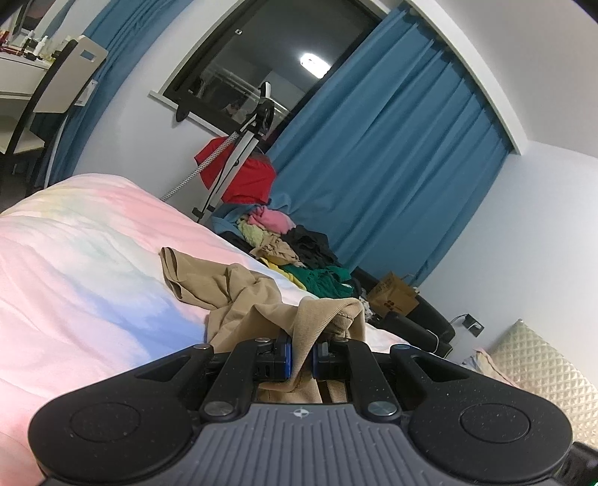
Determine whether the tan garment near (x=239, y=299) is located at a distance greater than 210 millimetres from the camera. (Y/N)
Y
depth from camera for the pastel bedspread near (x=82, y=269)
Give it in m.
0.263
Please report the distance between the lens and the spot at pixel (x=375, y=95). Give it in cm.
148.3
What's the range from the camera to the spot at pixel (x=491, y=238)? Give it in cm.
177.4
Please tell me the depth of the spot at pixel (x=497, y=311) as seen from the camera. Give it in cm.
149.9
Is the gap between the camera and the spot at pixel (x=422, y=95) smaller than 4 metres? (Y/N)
Y
